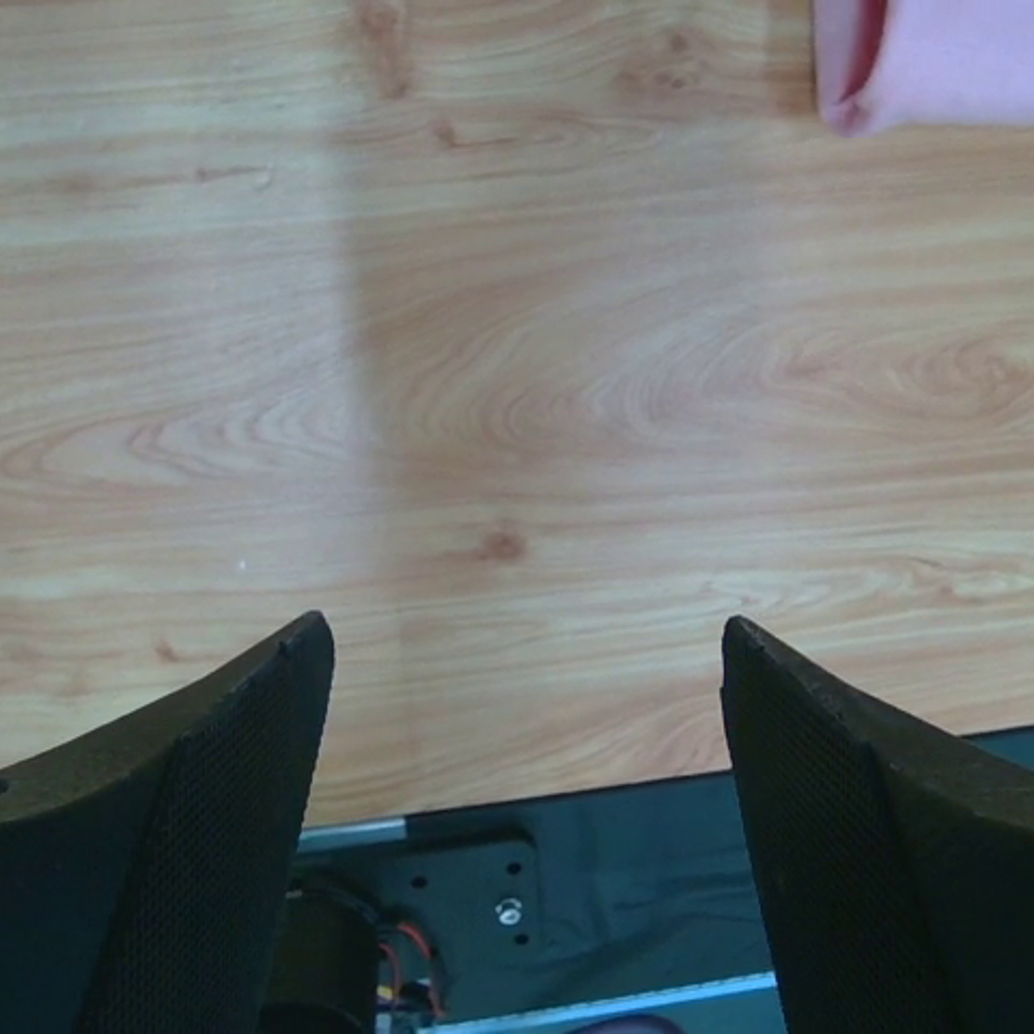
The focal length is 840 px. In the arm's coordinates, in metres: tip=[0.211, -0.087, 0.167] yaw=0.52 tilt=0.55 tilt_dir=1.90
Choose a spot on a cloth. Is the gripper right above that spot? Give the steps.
Cloth: pixel (1017, 63)
Going straight down, the gripper lands at: (477, 440)
Offset right in the picture ≈ 0.159 m
Offset up in the picture ≈ 0.120 m
Picture right, in the arm's axes = (cos(yaw), sin(yaw)) = (cos(0.52), sin(0.52)) = (0.868, 0.497)
Picture up, in the arm's axes = (-sin(yaw), cos(yaw)) = (-0.497, 0.868)
Move = offset right × picture right + offset up × picture up = 0.159 × (0.868, 0.497) + 0.120 × (-0.497, 0.868) = (0.078, 0.183) m
Target = tip + move = (0.211, -0.087) + (0.078, 0.183) = (0.289, 0.096) m
Length of the move = √(0.078² + 0.183²) = 0.199 m
Lined up (within 0.02 m)? 0.199 ≥ 0.02, so no
